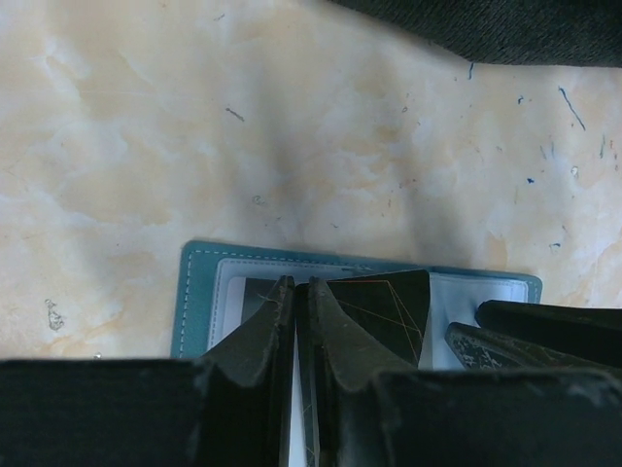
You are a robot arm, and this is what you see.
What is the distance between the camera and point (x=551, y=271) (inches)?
7.8
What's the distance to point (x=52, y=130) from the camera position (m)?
0.131
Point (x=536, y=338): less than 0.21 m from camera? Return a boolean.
True
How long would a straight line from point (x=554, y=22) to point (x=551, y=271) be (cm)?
11.1
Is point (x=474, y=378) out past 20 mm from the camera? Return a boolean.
True
